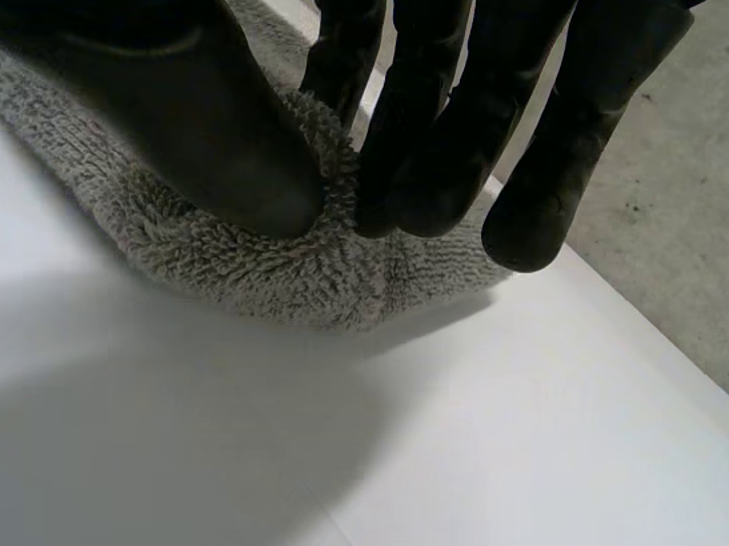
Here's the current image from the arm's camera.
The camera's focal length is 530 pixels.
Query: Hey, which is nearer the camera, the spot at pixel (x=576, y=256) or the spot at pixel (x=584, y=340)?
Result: the spot at pixel (x=584, y=340)
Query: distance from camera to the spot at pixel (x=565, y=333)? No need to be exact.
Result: 0.43 m
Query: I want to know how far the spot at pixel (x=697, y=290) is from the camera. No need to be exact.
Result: 0.55 m
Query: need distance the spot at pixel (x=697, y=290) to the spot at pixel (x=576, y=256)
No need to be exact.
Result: 0.13 m
